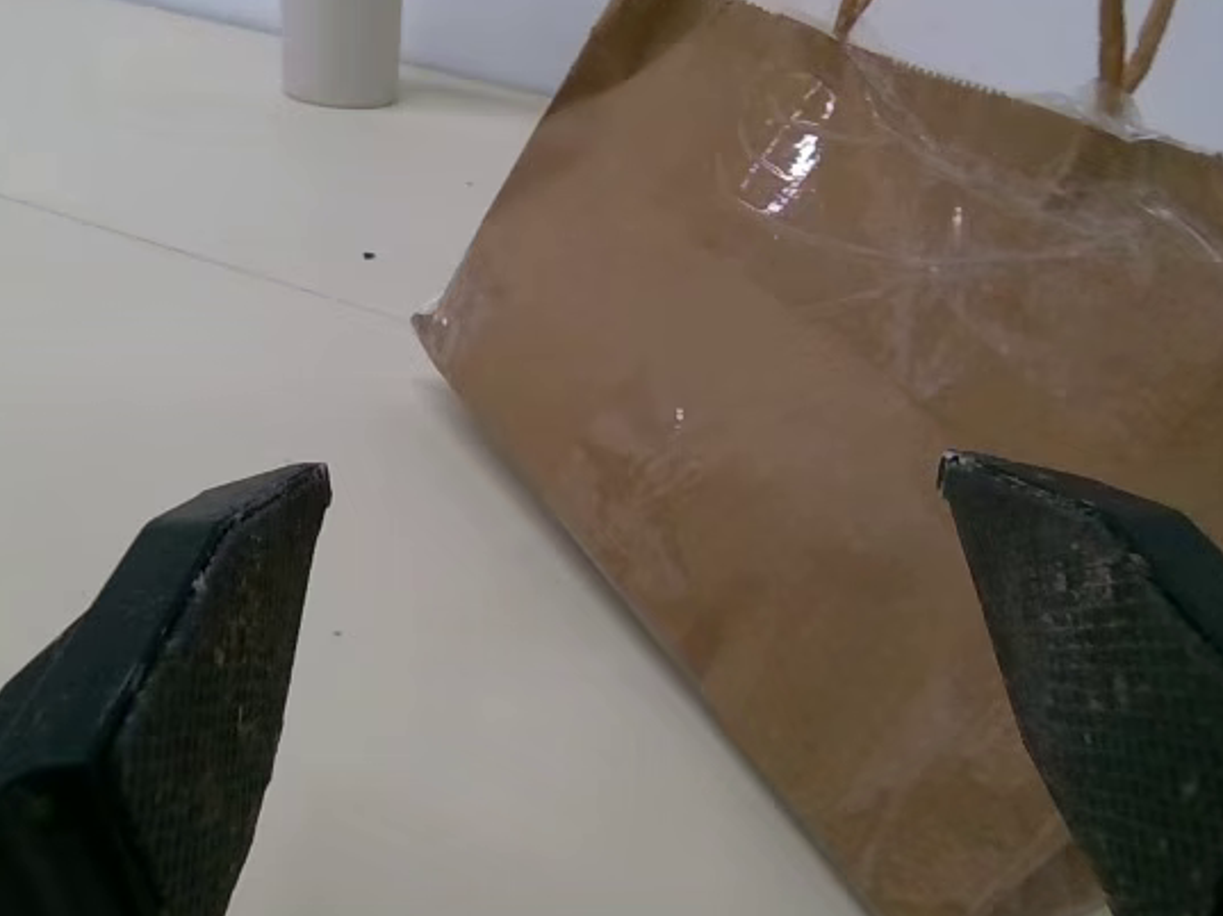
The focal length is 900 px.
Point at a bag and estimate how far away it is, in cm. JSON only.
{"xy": [780, 265], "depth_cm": 19.8}
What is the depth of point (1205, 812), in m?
0.063
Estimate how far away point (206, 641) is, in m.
0.069
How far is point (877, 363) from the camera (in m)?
0.177
